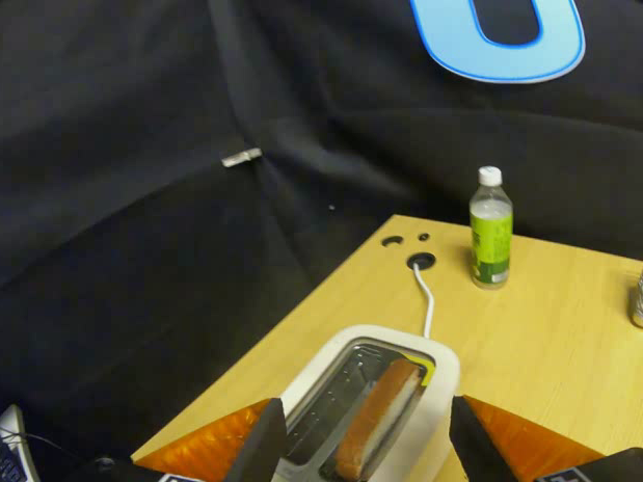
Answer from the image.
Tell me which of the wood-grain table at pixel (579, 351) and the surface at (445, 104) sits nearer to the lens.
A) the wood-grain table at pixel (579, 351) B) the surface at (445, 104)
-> A)
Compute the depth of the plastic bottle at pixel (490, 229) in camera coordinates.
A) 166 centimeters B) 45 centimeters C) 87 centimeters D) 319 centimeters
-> B)
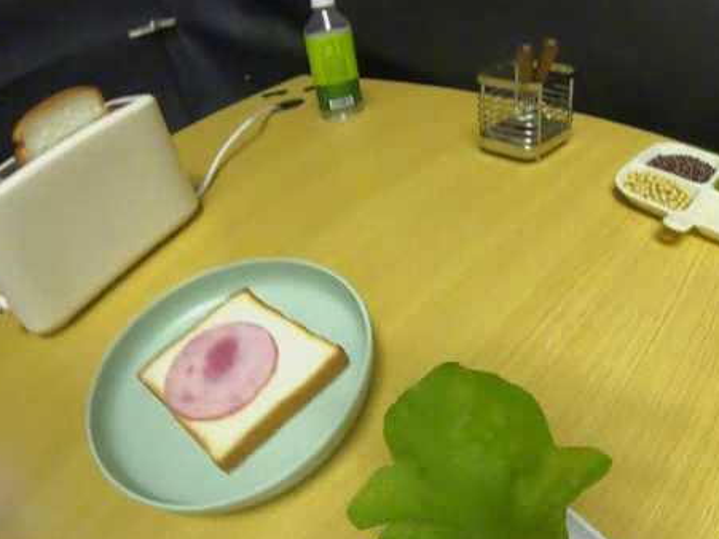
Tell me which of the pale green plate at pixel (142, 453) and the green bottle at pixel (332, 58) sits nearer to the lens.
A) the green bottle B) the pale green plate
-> B)
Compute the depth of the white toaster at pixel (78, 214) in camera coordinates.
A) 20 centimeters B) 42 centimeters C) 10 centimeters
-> B)
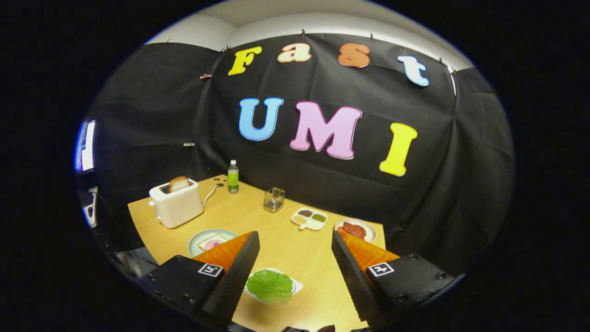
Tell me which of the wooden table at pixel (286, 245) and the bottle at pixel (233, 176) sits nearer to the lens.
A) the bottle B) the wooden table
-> B)
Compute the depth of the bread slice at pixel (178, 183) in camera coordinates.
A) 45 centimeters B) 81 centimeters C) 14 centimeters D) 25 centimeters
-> A)
